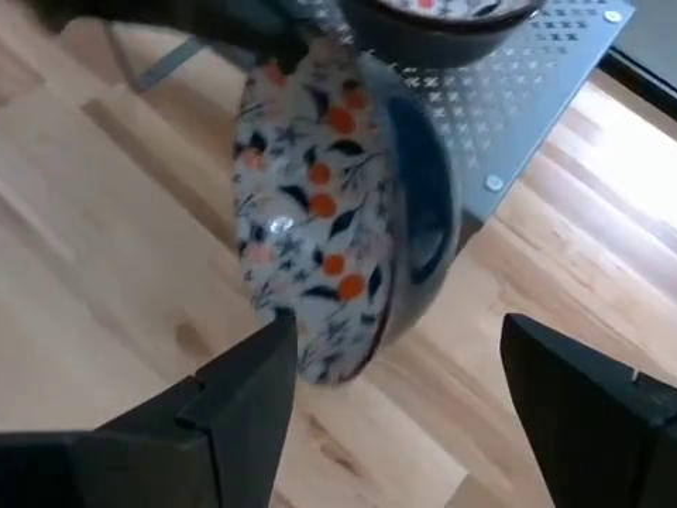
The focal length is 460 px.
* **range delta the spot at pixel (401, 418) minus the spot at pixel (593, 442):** 25.0 centimetres
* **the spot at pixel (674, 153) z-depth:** 43.6 centimetres
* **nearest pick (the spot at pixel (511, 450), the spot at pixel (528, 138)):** the spot at pixel (528, 138)
